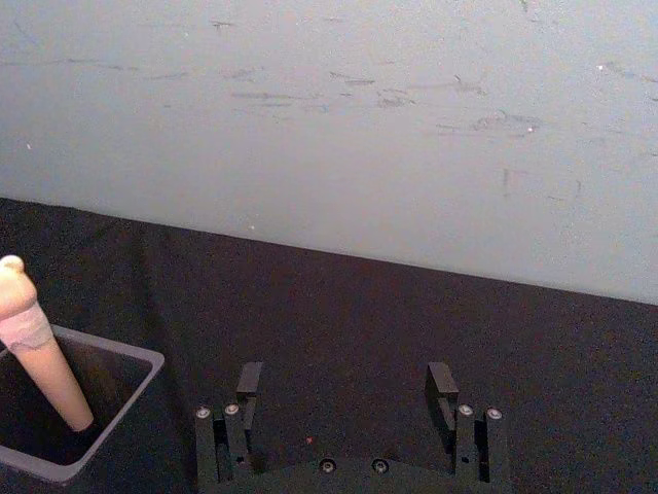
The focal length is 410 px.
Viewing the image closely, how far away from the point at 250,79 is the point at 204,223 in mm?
182

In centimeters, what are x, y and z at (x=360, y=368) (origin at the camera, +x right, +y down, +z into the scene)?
(2.6, 9.4, 31.4)

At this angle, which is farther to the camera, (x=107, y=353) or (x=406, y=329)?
(x=406, y=329)

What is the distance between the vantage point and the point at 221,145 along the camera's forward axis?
422mm

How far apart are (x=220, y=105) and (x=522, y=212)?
31.0 centimetres

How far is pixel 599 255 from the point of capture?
0.39 metres

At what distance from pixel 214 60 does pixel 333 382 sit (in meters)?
0.31

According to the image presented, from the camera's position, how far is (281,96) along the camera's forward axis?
0.38m

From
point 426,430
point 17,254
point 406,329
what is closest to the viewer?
point 426,430

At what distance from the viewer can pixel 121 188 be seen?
486mm

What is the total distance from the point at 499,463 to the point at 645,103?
12.98 inches

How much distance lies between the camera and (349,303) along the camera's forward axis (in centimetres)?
37.7

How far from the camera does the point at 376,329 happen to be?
0.35m

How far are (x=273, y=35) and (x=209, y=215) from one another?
0.698ft

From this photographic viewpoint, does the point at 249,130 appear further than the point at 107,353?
Yes

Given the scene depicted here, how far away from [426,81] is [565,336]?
0.25 meters

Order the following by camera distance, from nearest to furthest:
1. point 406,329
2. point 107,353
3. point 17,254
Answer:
1. point 107,353
2. point 406,329
3. point 17,254

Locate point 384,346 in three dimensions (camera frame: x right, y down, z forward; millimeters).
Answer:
(48, 82, 334)

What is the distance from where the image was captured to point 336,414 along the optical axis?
0.28 m

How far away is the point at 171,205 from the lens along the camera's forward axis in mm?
480

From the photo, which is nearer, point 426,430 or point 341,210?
point 426,430

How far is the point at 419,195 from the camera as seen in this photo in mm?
398

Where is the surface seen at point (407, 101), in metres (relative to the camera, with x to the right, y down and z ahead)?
(0.071, -0.128, 0.355)
